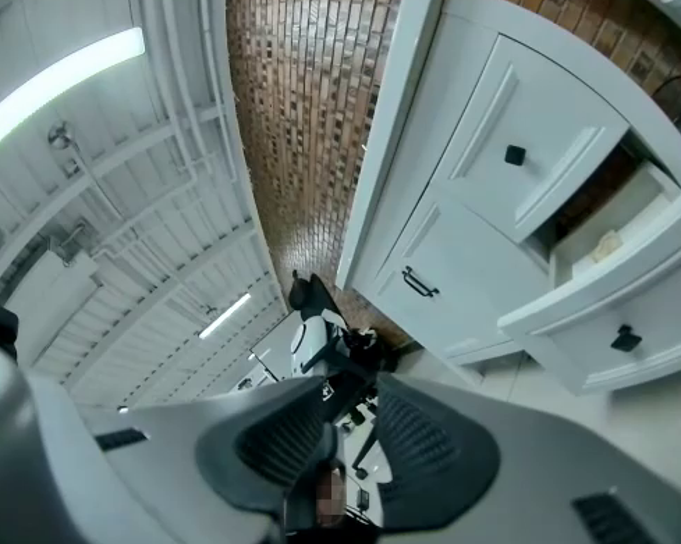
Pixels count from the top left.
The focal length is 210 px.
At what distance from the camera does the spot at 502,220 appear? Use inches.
~13.2 in

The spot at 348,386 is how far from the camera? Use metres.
~0.910 m

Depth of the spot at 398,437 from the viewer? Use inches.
~3.3 in

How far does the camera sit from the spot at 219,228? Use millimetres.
~2541 mm

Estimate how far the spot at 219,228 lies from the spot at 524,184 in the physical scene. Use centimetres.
~299.3 cm

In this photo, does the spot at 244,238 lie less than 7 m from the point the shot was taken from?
yes

